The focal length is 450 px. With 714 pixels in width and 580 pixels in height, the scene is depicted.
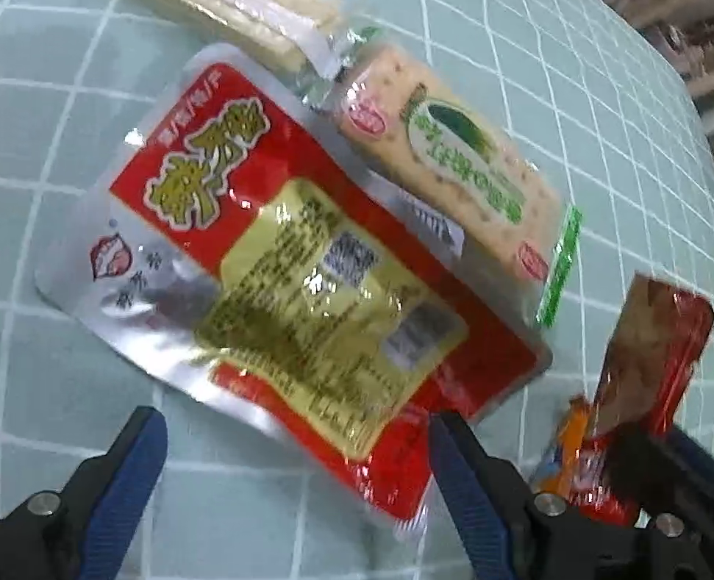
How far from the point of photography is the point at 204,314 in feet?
0.389

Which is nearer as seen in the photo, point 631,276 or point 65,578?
point 65,578

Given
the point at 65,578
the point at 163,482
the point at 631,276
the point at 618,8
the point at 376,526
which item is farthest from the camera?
the point at 618,8

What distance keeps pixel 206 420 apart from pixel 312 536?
4.8 centimetres

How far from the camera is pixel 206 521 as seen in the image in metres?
0.108

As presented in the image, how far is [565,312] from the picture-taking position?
18.9cm

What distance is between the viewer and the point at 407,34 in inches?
7.06

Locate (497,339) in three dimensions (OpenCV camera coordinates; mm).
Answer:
(48, 17, 148)

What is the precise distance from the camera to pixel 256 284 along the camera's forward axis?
12.3cm

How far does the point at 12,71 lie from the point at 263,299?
114 mm

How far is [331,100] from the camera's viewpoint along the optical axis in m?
0.149

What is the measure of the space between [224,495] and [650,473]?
0.398ft

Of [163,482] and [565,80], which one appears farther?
[565,80]

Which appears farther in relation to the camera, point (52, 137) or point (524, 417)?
point (524, 417)

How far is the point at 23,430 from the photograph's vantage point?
0.295 ft

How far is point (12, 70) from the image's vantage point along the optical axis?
0.332 feet

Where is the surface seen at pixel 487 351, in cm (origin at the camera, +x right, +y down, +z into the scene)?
(4.5, 2.1, 14.8)

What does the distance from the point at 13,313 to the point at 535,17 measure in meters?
0.324

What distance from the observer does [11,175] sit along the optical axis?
99 millimetres

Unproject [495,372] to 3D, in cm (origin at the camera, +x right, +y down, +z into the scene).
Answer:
(4.9, 2.8, 15.0)

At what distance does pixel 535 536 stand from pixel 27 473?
0.398ft

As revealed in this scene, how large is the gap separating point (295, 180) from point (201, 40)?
0.217ft

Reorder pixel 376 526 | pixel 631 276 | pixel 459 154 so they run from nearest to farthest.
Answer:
pixel 376 526 → pixel 459 154 → pixel 631 276
